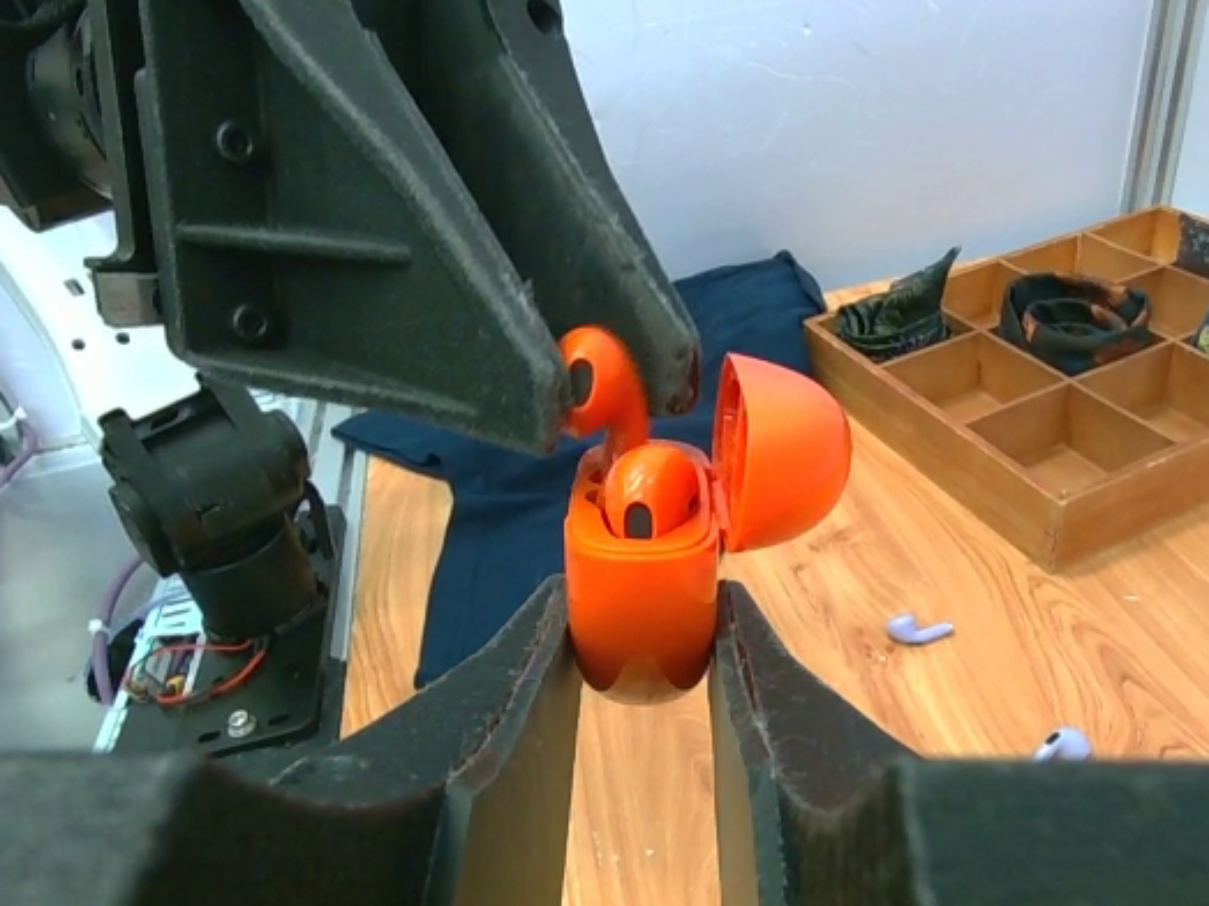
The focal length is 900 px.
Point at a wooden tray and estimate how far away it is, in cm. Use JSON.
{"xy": [1071, 465], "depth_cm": 55.0}
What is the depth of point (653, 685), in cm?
11.9
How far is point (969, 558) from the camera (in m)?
0.50
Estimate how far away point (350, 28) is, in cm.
13.0
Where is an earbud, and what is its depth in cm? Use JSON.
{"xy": [655, 484], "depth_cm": 11.4}
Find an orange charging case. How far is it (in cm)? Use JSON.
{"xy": [643, 595], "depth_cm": 11.1}
